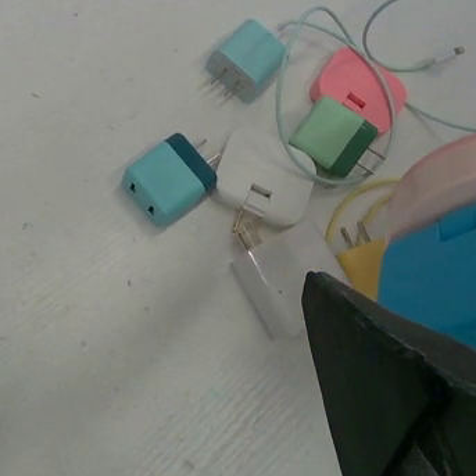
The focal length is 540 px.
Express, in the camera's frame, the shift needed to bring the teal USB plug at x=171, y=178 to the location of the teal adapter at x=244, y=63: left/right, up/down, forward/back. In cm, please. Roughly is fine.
5 to the right, then 8 up, then 4 forward
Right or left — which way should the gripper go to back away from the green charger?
left
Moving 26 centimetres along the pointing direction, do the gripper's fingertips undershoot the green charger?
no
